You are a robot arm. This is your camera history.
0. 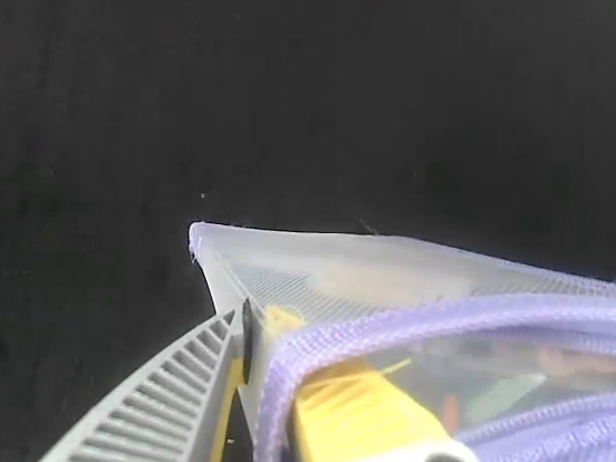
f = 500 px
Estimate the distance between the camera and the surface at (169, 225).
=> 32.9 cm
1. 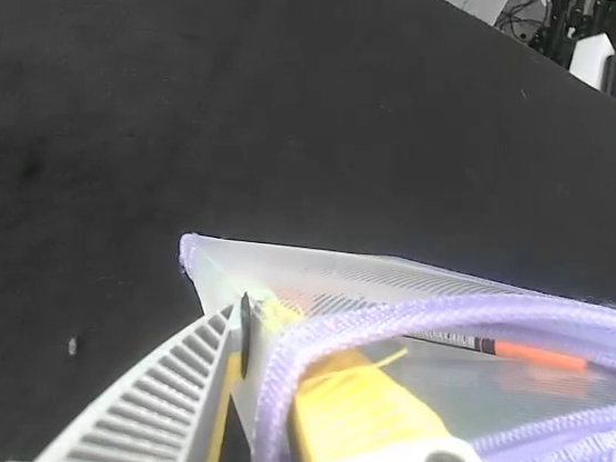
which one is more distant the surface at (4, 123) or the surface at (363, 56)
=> The surface at (363, 56)
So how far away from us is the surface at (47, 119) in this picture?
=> 31.4 cm
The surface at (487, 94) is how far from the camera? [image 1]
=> 37.8 cm
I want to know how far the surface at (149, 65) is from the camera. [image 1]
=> 33.6 cm
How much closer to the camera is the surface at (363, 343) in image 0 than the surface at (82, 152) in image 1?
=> 20.5 cm
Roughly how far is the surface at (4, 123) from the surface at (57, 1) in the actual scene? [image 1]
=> 9.2 cm
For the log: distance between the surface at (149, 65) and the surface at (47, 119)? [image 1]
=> 7.2 cm
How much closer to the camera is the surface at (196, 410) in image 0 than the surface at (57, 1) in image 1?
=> 24.1 cm
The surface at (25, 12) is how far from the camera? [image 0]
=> 35.5 cm
